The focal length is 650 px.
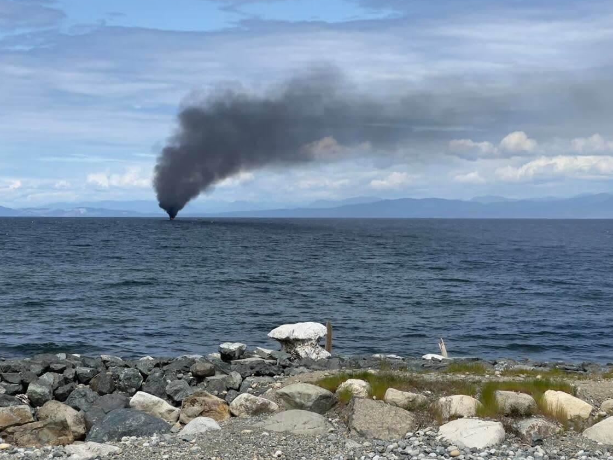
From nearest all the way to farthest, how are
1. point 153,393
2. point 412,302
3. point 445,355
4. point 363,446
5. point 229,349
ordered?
point 363,446 → point 153,393 → point 229,349 → point 445,355 → point 412,302

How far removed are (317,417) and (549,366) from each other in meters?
12.2

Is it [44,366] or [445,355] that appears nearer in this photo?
[44,366]

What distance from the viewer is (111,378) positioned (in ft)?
52.9

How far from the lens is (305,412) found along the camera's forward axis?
12.5 m

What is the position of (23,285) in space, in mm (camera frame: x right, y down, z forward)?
(-21744, 4296, 49780)

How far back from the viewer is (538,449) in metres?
10.7

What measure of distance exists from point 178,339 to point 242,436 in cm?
2047

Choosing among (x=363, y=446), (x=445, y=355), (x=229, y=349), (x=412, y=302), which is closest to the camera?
(x=363, y=446)

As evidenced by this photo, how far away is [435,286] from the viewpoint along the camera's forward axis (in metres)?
52.0

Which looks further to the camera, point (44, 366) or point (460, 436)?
point (44, 366)

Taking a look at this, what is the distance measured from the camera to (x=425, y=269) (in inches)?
2555

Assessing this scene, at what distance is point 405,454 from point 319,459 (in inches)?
56.3

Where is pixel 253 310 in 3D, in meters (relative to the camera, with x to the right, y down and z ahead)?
(-3.25, 4.96, 39.55)

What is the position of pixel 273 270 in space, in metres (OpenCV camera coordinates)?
(-3.20, 3.96, 63.06)

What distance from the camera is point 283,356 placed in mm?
20274

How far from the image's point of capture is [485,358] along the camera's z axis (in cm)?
2871

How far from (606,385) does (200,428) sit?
9.67 metres

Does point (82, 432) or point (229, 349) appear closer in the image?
point (82, 432)

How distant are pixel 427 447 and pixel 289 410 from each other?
10.1 ft

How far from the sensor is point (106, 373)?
53.0ft

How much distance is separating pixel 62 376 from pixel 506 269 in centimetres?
5617

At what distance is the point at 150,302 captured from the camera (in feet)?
139
